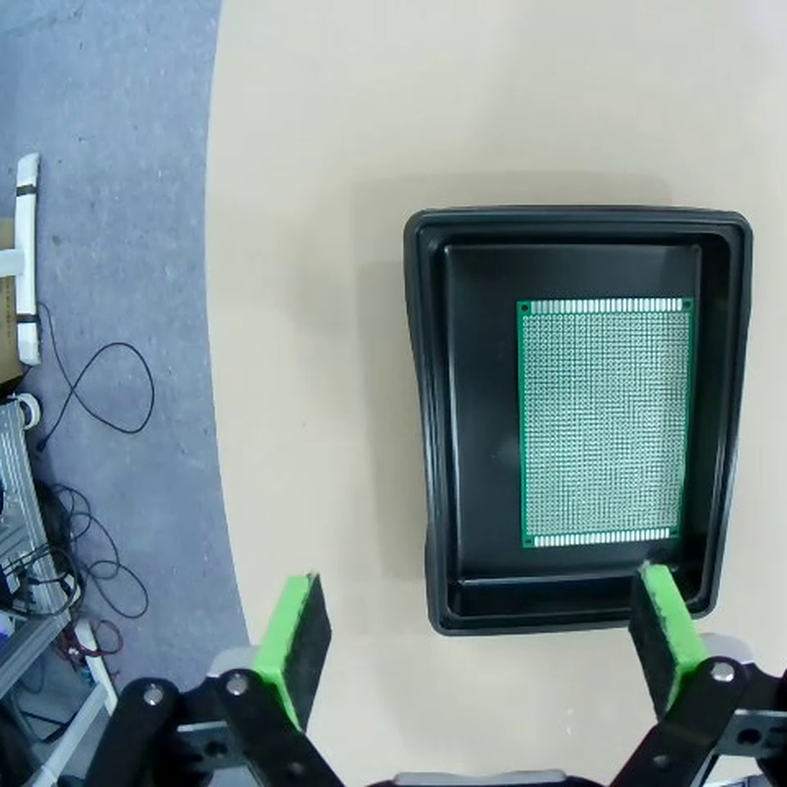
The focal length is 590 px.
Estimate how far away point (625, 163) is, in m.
0.235
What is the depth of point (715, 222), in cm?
20.9
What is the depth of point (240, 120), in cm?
22.6
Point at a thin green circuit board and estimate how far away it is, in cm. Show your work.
Pixel: (604, 364)
Opposite edges: (521, 424), (688, 420)
Size in the image = sqrt((688 - 521)^2 + (424 - 420)^2) = 167 px
Actual size ≈ 7.9 cm
Distance from the camera = focal length * actual size / size in the image = 590 * 7.9 / 167 = 27.9 cm
